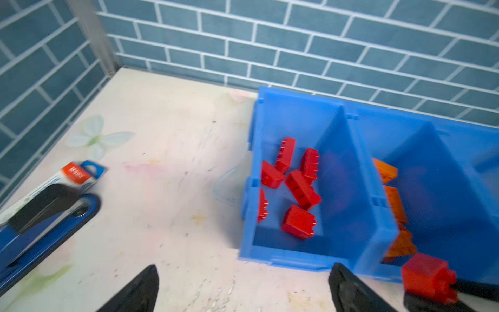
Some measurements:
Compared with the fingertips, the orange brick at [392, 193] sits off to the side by twenty-seven centimetres right.
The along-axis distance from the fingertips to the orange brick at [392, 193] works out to twenty centimetres.
